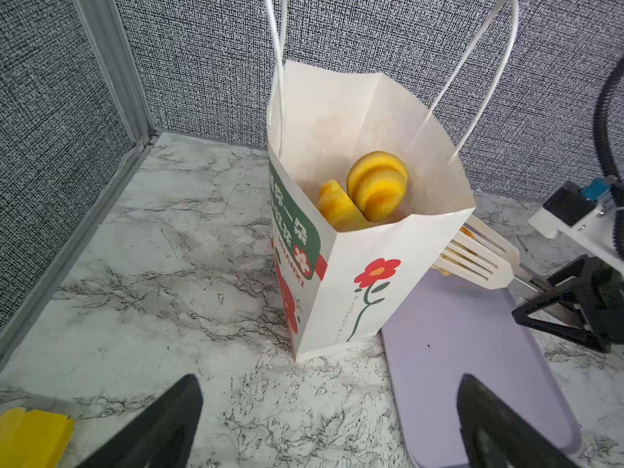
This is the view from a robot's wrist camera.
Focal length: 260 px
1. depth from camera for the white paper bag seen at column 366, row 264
0.184 meters
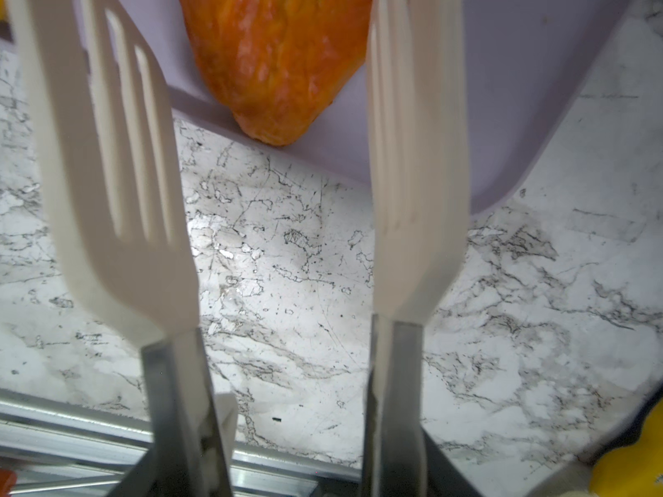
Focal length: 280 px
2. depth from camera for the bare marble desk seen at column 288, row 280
0.158 meters
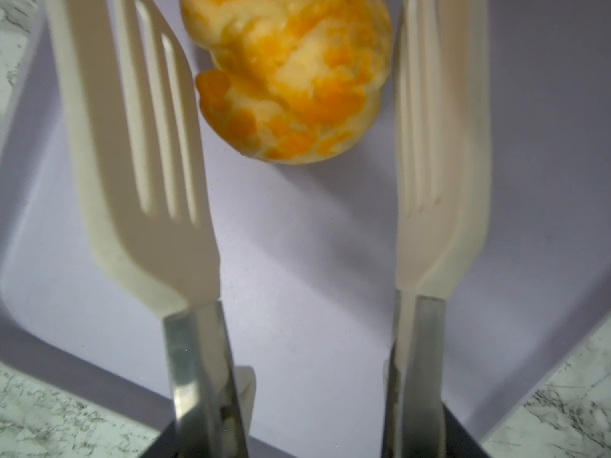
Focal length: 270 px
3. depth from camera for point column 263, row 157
0.085 meters
